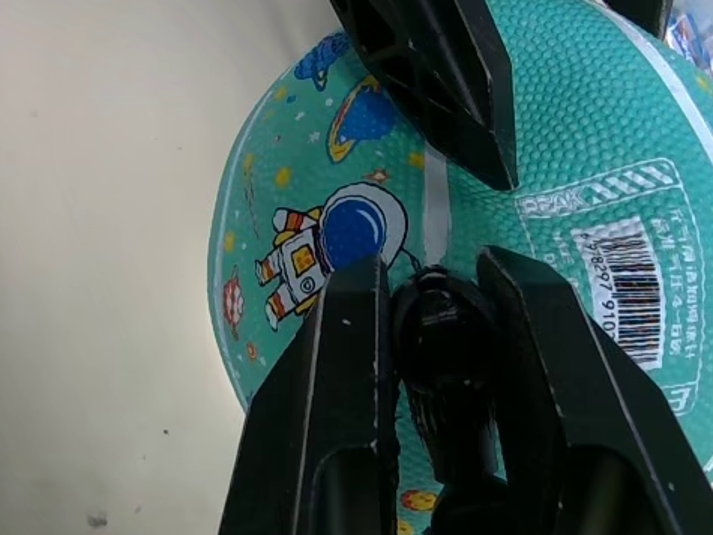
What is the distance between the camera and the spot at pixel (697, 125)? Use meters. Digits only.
0.114
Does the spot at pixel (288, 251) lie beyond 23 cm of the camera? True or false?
False.
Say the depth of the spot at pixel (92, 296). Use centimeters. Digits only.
20.0
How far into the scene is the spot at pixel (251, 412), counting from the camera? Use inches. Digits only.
2.7
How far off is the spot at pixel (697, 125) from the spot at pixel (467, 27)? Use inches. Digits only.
2.0
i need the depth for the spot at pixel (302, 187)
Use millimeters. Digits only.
134
